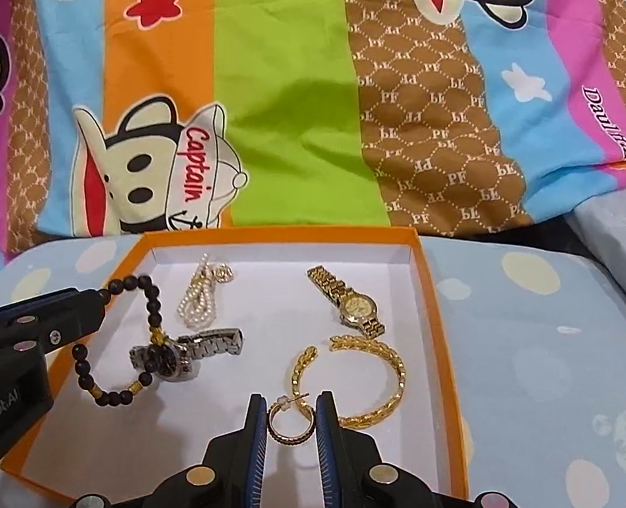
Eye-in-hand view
lens-to-point at (188, 418) distance - 164 millimetres.
which farther the point at (107, 171) or the point at (114, 425) - The point at (107, 171).
extra camera distance the point at (318, 286) compared to the point at (350, 439) - 157 millimetres.
distance camera to the point at (256, 206) - 359 millimetres.
